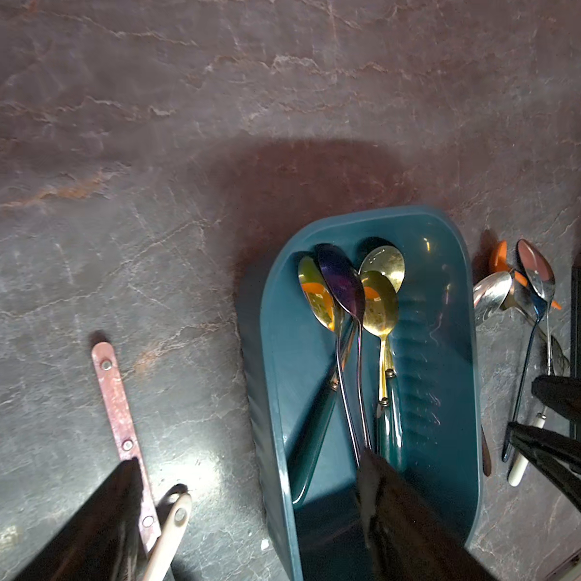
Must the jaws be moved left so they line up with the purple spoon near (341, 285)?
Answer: No.
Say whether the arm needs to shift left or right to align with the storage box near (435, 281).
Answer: Right.
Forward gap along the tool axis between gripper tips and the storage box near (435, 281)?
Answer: 16.2 centimeters.
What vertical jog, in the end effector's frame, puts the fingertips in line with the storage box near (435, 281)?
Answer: Down 2.0 centimeters.
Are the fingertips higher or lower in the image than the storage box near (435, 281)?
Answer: Lower.
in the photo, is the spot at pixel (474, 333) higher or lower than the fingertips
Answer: Higher.
